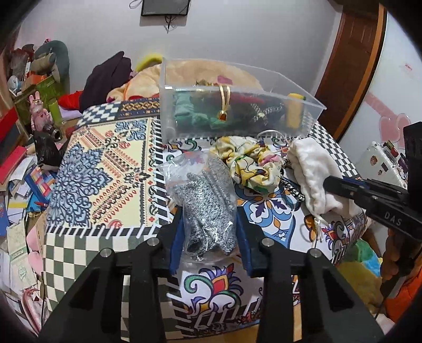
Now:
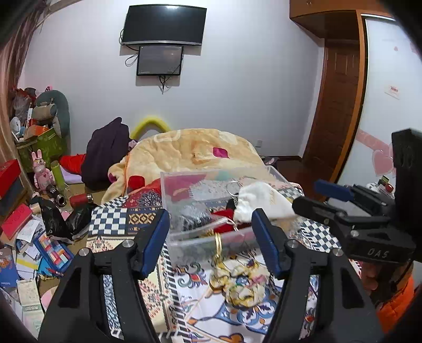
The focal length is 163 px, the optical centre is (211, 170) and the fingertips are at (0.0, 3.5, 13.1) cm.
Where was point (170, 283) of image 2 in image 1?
[156, 160]
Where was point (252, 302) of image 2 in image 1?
[266, 181]
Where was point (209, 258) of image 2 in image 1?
[207, 137]
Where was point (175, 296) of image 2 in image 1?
[160, 175]
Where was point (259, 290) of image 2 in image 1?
[275, 169]
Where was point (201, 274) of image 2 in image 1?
[197, 152]
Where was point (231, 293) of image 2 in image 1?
[239, 162]
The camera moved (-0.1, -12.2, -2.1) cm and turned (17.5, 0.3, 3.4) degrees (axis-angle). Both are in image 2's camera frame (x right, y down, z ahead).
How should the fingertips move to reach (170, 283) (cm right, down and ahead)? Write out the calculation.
In image 1: (156, 160)
Lens distortion: too large to triangulate
Estimated depth ≈ 19.2 cm
Right of the camera ≈ -6.1 cm
Down from the camera ≈ 16.8 cm
Offset = (right, down, depth) - fingertips = (-6.1, 16.8, 19.2) - (0.0, 3.5, 13.1) = (-6.1, 13.3, 6.1) cm
Between the fingers? no
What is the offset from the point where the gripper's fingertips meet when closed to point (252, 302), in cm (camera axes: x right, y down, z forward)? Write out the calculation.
In image 1: (266, 181)
Lens distortion: too large to triangulate
Estimated depth ≈ 15.4 cm
Right of the camera ≈ 5.3 cm
Down from the camera ≈ 17.2 cm
Offset = (right, down, depth) - fingertips = (5.3, 17.2, 15.4) - (0.0, 3.5, 13.1) = (5.3, 13.7, 2.3) cm
Between the fingers? no
